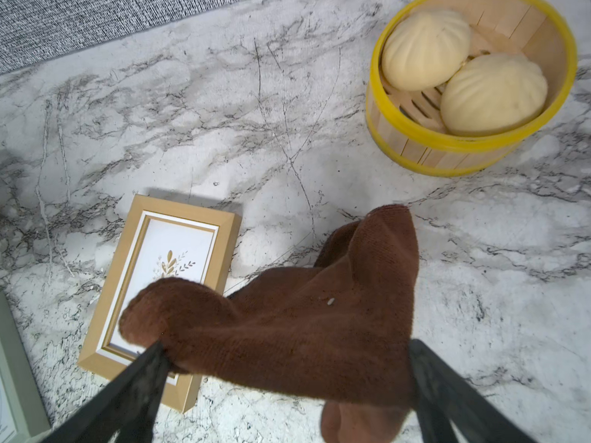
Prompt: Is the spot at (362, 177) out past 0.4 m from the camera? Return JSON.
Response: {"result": false}

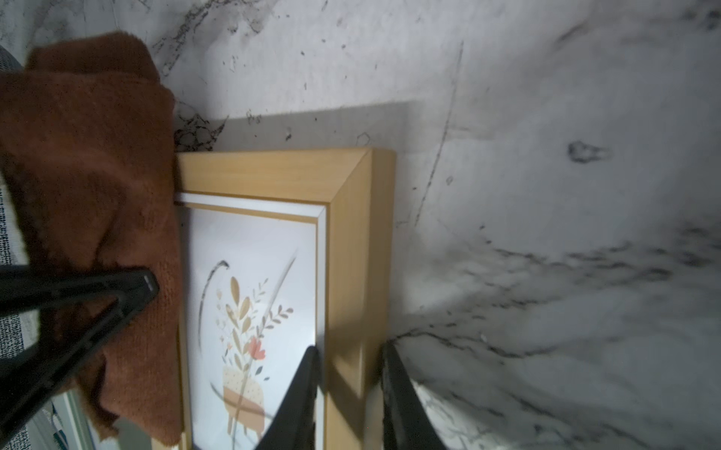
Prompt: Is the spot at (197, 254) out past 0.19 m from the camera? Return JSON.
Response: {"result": false}

